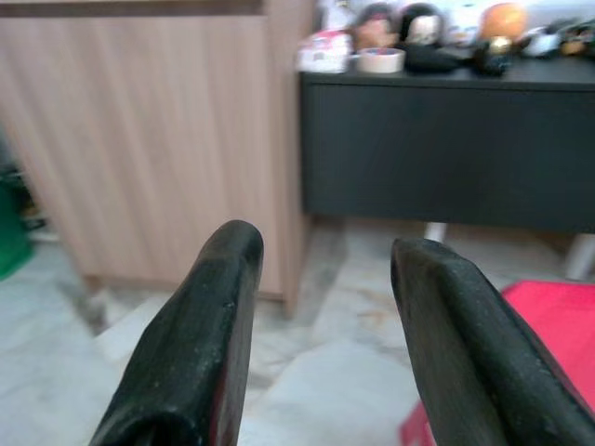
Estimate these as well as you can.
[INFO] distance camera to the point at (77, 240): 92.0 cm
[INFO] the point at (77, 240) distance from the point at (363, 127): 73.3 cm
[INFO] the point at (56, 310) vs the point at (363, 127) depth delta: 16.8 cm
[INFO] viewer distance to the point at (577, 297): 43.9 cm
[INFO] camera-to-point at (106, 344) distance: 91.3 cm
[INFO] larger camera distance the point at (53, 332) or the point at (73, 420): the point at (53, 332)
